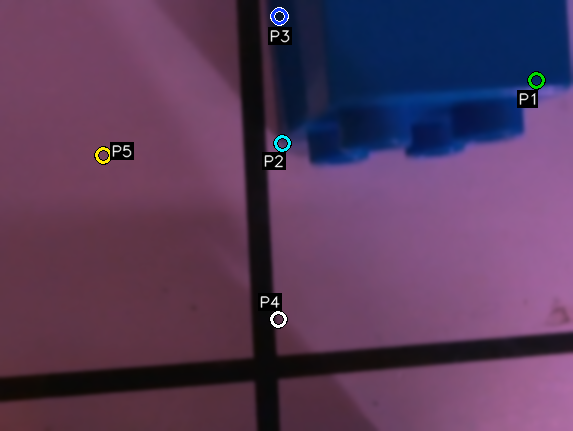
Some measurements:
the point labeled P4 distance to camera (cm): 10.1
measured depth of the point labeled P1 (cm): 7.7
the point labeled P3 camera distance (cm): 9.6
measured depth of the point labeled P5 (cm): 9.6
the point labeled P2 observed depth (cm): 10.2
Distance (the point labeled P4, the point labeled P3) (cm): 4.8
